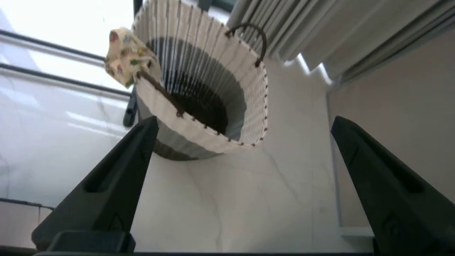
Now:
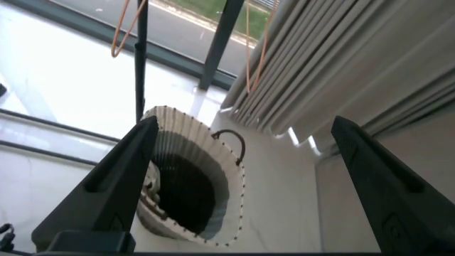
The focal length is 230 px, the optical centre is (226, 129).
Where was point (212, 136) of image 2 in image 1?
[225, 34]
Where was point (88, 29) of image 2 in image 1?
out of view
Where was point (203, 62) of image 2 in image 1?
out of view
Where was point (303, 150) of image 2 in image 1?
[313, 78]
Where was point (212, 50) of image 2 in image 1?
out of view
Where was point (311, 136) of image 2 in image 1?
[321, 64]
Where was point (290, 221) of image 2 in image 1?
[303, 150]
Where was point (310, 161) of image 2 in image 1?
[321, 90]
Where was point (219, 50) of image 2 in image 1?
out of view
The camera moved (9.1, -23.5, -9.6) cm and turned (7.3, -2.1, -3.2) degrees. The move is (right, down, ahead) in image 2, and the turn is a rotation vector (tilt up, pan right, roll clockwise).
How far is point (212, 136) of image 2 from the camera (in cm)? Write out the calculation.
Same point in image 1: (225, 34)
Lens distortion: small
Without the rotation = (225, 34) rotated by (-7.3, 2.1, 3.2) degrees = (238, 67)
Shift in y = 67 - 136 = -69 px
Pixels from centre = 67 - 129 = -62 px
Depth = (focal length * move down - pixels from centre * move ahead) / shift = (230 * (-23.5) - (-62) * (-9.6)) / (-69) = (-5405 - 595.2) / (-69) = -6000.2 / (-69) = 87.0 cm
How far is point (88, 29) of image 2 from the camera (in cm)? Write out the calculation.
Same point in image 1: out of view, so can't triangulate
Depth: about 124.3 cm
